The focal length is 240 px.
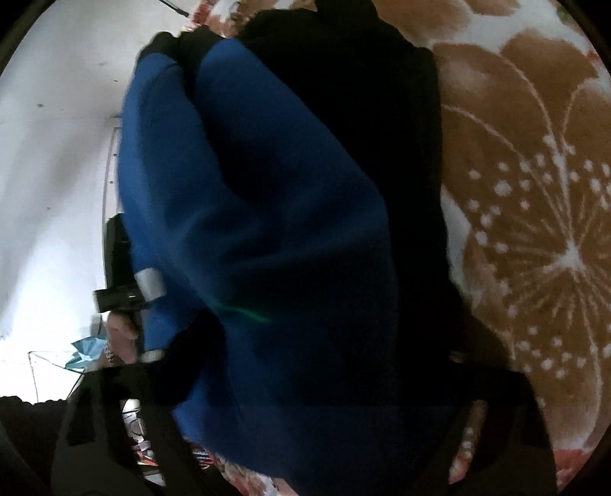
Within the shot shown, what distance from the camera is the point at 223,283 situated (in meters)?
0.069

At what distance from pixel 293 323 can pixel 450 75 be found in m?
0.136

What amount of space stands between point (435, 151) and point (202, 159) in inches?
3.82

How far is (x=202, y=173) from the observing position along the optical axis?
0.070m

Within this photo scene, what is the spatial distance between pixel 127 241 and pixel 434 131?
300 millimetres

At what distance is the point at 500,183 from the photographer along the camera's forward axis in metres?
0.072

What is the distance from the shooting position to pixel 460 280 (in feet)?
0.265

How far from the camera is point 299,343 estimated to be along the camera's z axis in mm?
69

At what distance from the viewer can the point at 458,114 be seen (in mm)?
81

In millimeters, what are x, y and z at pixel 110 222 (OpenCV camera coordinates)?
(-223, -27, 198)

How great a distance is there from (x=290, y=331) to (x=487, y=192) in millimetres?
97

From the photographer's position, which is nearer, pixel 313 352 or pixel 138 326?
pixel 313 352

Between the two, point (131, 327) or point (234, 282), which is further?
point (131, 327)

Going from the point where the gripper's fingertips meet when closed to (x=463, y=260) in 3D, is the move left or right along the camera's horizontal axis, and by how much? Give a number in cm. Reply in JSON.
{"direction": "right", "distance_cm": 6.4}

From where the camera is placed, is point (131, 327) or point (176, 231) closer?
point (176, 231)

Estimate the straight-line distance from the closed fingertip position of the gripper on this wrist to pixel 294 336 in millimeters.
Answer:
60

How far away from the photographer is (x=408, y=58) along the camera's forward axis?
85 millimetres

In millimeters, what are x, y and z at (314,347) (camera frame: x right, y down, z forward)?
(3, 32, 69)

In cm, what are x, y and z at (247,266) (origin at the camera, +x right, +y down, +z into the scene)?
(-1.8, 0.6, 7.0)

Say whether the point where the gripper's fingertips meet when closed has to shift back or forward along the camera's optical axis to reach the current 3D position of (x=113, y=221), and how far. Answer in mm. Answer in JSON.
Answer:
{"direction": "forward", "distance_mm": 68}

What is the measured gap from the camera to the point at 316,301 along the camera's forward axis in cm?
7.2

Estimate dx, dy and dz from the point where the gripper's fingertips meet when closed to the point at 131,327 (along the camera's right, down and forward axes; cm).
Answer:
(-19.4, 5.4, 6.6)

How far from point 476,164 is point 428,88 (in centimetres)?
4.5

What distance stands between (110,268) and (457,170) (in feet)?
1.023

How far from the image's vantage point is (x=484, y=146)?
7.5 cm
